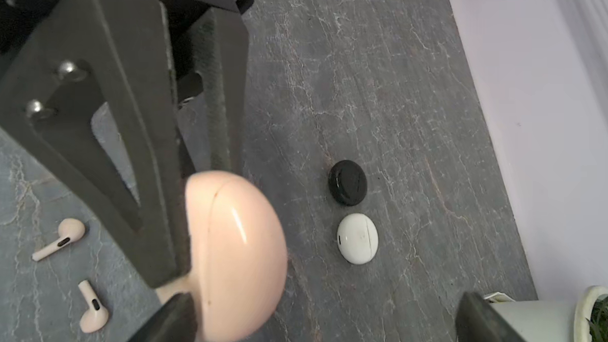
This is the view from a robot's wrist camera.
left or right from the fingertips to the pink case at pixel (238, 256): left
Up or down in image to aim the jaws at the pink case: up
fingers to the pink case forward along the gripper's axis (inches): 0.2
